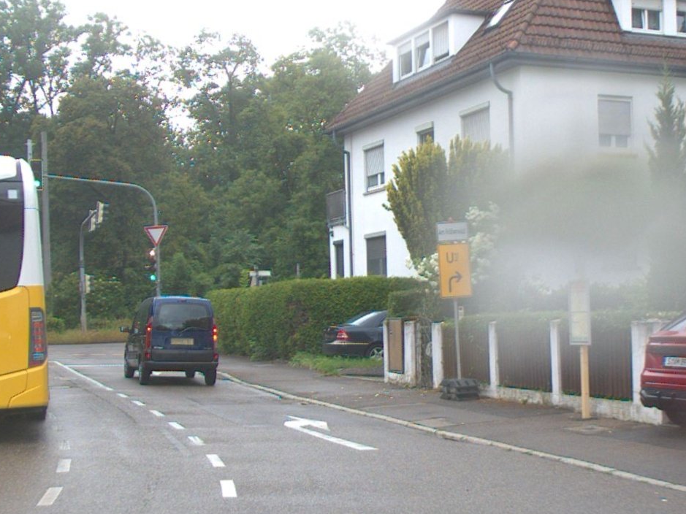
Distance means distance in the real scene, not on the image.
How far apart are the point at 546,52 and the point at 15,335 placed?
761 inches

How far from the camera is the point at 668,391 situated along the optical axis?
1357 cm

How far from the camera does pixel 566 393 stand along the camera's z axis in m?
17.6

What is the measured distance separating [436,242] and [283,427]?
506 centimetres

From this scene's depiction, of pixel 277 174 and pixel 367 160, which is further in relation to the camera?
pixel 277 174

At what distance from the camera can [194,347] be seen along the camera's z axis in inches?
992

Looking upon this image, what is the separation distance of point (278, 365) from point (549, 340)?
1413 cm

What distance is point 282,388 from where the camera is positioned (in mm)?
24411

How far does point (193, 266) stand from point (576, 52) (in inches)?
1526

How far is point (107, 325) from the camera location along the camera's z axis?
195 ft

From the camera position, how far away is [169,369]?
2532 cm

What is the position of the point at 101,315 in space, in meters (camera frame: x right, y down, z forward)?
(-13.34, 3.13, 66.93)

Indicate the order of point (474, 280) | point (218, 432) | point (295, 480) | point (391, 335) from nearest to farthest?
point (295, 480), point (218, 432), point (474, 280), point (391, 335)

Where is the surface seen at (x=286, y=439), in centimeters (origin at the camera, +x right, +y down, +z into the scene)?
(-70, 217, 1480)

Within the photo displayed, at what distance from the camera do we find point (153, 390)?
24535mm

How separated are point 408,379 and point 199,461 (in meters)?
11.7

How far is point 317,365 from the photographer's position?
29.6 m

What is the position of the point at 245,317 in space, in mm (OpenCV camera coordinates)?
(-2811, 1713, 34843)

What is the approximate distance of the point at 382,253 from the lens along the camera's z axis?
3908 cm

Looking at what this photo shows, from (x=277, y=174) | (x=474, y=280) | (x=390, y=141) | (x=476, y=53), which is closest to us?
(x=474, y=280)

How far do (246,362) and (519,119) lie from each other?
9.96 m

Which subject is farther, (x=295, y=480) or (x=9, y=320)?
(x=9, y=320)

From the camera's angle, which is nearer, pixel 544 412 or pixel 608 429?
pixel 608 429
